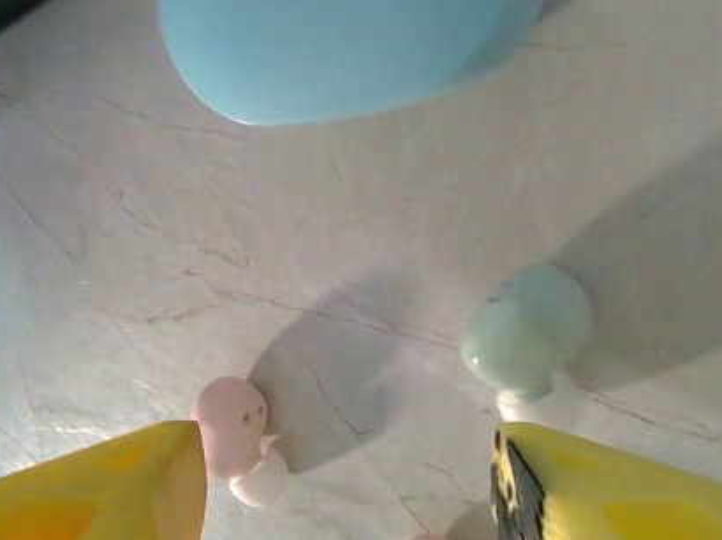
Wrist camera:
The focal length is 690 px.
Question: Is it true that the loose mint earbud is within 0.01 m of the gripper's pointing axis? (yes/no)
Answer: No

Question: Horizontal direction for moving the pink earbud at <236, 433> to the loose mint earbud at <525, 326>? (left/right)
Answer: Right

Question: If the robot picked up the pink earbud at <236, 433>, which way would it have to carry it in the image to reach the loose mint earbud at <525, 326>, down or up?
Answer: Up

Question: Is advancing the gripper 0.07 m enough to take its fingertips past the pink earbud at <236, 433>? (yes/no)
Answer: Yes

